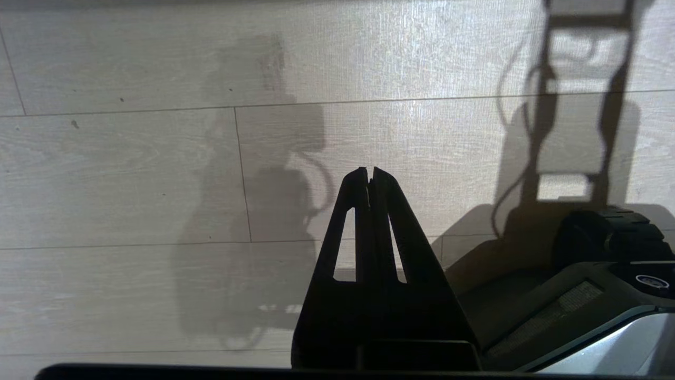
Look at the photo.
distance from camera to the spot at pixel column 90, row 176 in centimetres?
Somewhere near 48.5 centimetres.
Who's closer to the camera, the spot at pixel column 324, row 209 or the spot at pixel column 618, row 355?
The spot at pixel column 618, row 355 is nearer.
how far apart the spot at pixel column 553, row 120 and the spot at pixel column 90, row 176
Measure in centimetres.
It's about 64.7 centimetres.
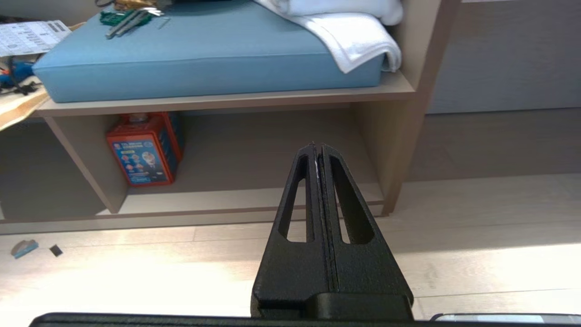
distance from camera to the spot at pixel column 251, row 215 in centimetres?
Somewhere near 87.9 centimetres.
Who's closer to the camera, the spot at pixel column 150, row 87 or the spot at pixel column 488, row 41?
The spot at pixel column 150, row 87 is nearer.
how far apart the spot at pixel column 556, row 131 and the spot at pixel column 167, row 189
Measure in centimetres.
It's about 148.2 centimetres.
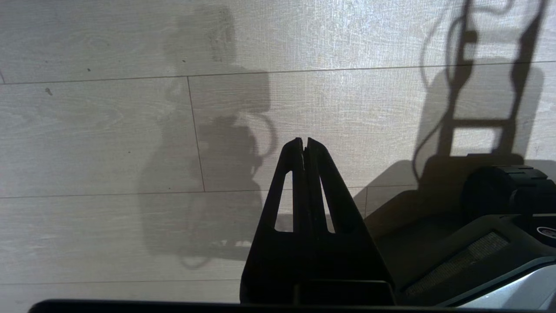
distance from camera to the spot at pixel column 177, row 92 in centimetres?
Somewhere near 43.6 centimetres.
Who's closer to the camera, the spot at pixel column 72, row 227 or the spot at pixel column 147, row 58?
The spot at pixel column 147, row 58 is nearer.
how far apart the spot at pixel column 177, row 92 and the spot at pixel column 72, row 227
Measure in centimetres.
It's about 34.3 centimetres.
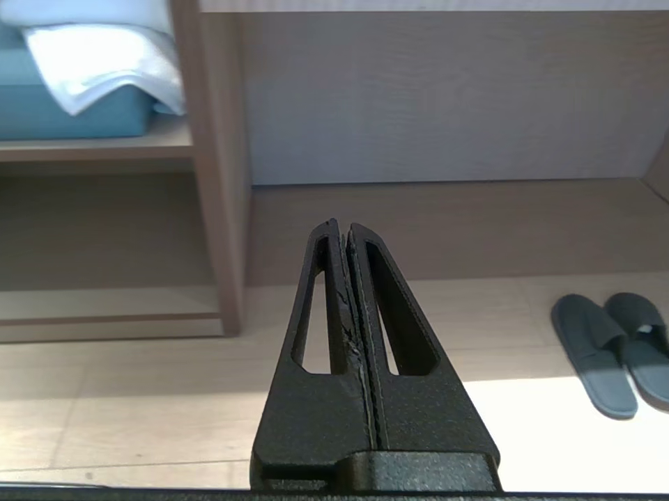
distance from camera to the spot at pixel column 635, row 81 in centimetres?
Somewhere near 118.1 centimetres.
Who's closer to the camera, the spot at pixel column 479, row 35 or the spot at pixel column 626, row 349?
The spot at pixel column 626, row 349 is nearer.
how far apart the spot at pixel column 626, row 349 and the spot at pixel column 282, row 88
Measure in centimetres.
It's about 93.6 centimetres.
